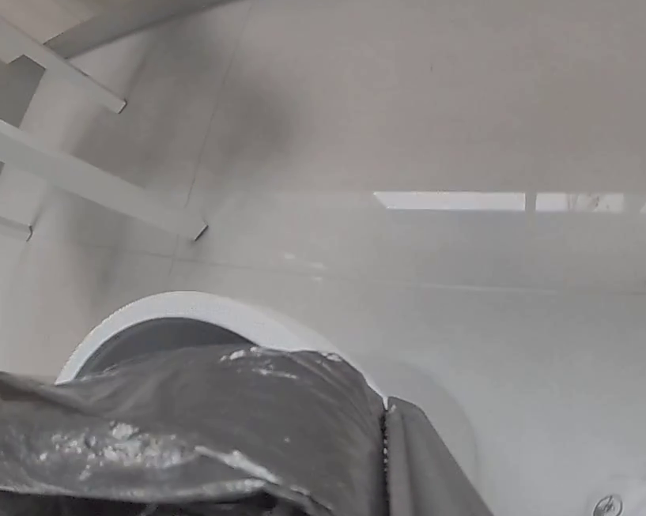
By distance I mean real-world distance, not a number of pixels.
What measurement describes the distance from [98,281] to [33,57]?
14.56 inches

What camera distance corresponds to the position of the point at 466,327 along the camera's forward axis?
35.2cm

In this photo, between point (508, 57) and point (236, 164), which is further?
point (236, 164)

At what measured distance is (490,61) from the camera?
0.390 meters

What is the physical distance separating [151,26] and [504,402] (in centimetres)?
89.4

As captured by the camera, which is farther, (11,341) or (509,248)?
(11,341)

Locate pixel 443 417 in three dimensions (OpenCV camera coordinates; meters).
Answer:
(0.103, 0.143, 0.346)

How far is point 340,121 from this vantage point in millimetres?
463

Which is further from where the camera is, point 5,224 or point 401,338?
point 5,224

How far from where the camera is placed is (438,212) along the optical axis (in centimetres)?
38.6

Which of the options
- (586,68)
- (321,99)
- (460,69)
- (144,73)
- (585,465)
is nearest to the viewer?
(585,465)

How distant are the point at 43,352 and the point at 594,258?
31.63 inches

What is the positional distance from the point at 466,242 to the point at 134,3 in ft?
2.377

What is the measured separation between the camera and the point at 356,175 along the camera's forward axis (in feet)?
1.435

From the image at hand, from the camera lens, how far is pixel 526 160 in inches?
13.91

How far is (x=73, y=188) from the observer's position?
36.6 cm

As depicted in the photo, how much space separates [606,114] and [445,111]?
0.551 ft

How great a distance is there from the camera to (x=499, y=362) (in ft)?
1.091

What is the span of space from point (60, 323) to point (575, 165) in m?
0.764

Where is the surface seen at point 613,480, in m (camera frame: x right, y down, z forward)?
(0.222, 0.188, 0.262)

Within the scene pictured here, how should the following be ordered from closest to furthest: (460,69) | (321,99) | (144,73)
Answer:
1. (460,69)
2. (321,99)
3. (144,73)

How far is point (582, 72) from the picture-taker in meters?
0.339

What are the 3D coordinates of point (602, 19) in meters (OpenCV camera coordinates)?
(0.306, -0.255, 0.335)
